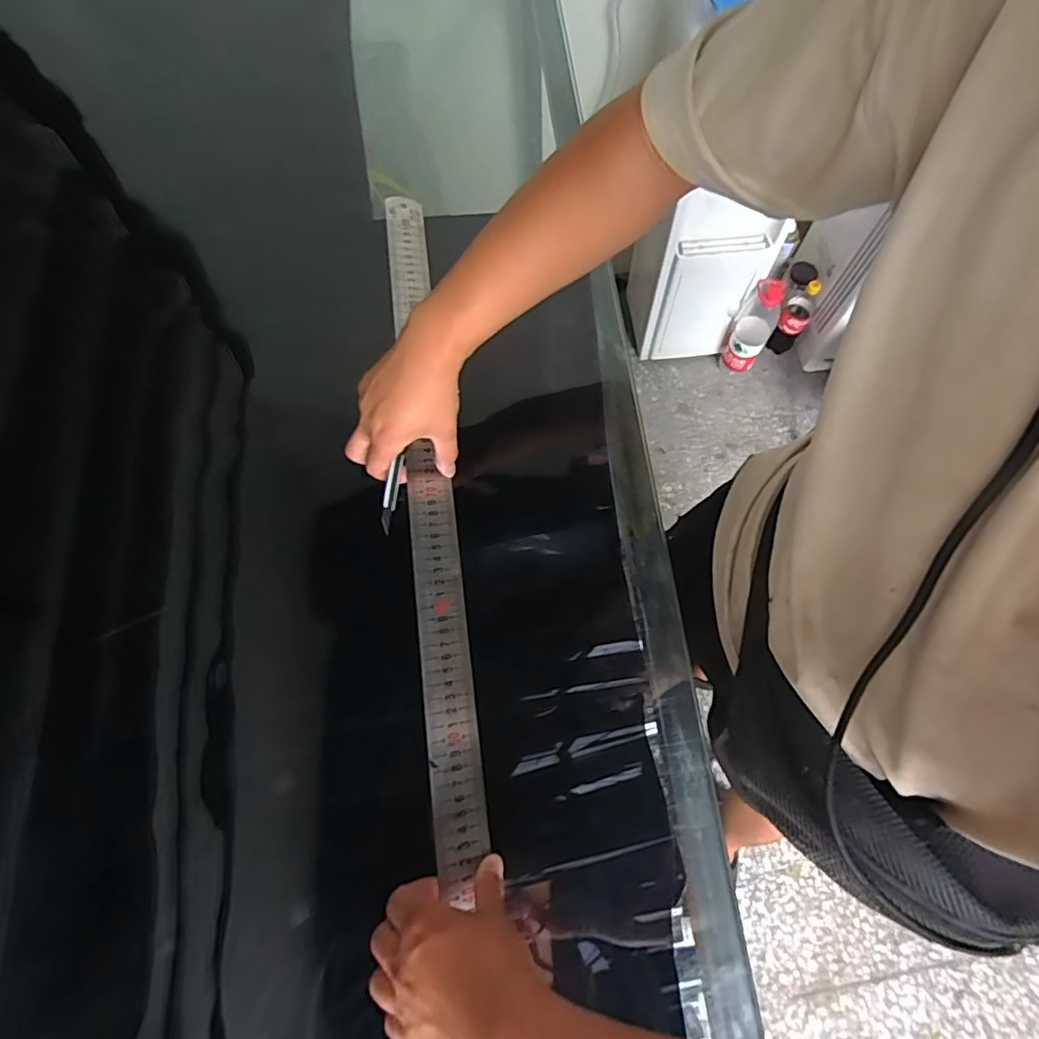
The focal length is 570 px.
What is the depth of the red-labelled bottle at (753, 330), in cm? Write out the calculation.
Edges: (781, 277), (728, 370)
Real size ~ 25.9 cm
Size in the image = sqrt((781 - 728)**2 + (370 - 277)**2) = 107 px
Depth = focal length * real size / size in the image = 570 * 25.9 / 107 = 138.0 cm
